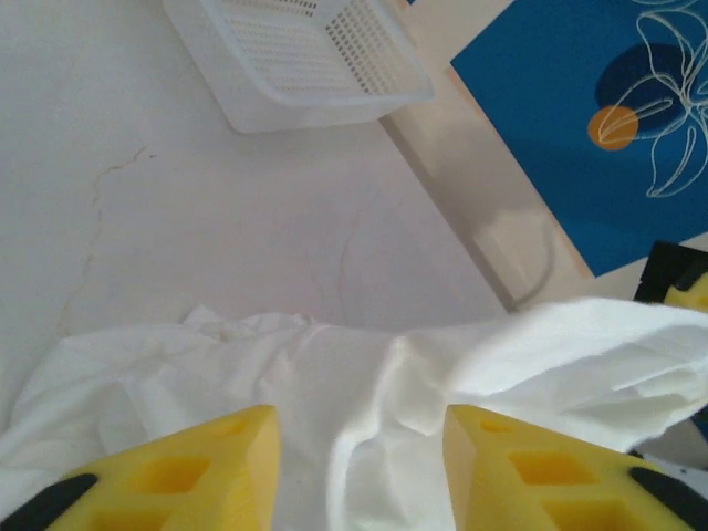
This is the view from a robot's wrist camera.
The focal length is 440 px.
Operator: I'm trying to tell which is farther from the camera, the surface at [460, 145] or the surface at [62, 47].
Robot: surface at [460, 145]
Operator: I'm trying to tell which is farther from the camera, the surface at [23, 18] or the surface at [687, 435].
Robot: surface at [687, 435]
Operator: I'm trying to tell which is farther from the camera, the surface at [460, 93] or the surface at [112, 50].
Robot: surface at [460, 93]
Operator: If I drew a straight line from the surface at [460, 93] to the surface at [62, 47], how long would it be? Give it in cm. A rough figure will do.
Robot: 54
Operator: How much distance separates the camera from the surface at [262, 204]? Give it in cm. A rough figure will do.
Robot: 48
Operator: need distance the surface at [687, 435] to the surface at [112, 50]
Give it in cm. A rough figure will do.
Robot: 96
